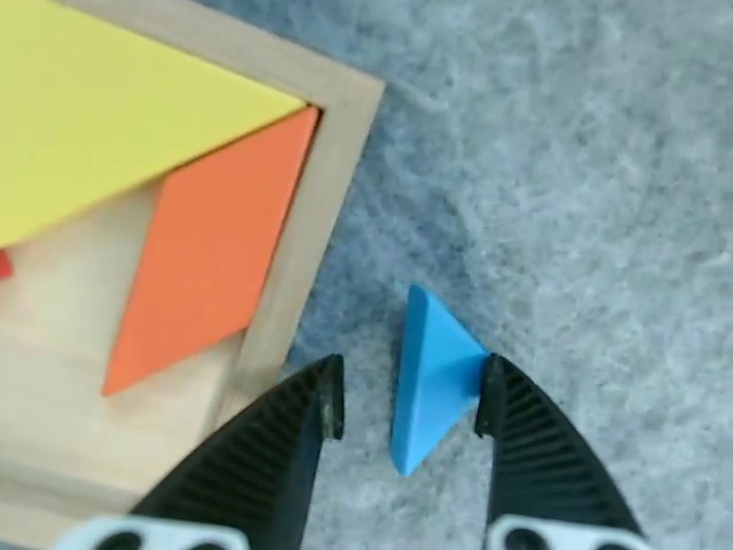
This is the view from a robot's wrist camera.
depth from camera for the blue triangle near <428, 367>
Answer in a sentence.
The blue triangle near <428, 367> is at a depth of 118 millimetres.
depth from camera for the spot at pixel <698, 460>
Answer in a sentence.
The spot at pixel <698, 460> is at a depth of 138 millimetres.
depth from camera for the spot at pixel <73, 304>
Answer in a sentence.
The spot at pixel <73, 304> is at a depth of 112 millimetres.
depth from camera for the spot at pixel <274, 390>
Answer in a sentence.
The spot at pixel <274, 390> is at a depth of 105 millimetres.
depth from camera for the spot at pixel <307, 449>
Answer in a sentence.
The spot at pixel <307, 449> is at a depth of 99 millimetres.
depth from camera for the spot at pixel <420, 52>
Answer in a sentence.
The spot at pixel <420, 52> is at a depth of 115 millimetres.
